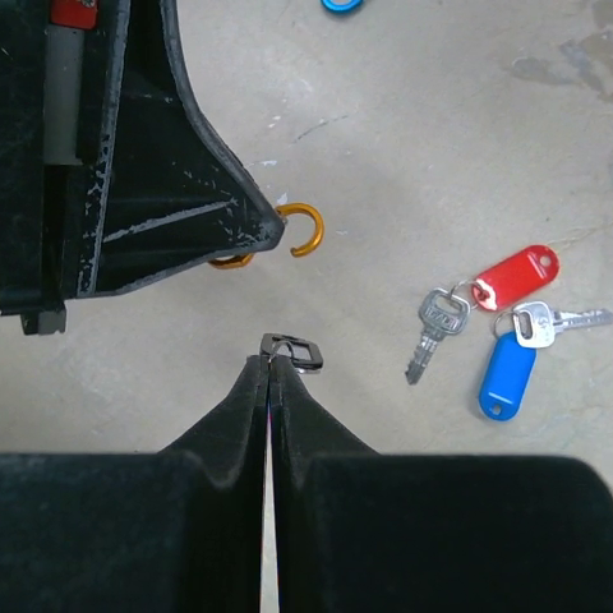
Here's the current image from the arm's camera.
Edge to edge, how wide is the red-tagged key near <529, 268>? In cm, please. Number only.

2.2

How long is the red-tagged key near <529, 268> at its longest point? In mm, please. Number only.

48

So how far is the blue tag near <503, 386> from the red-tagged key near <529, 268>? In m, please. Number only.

0.064

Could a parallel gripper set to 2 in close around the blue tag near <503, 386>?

yes

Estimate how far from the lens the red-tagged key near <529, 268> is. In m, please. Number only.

0.264

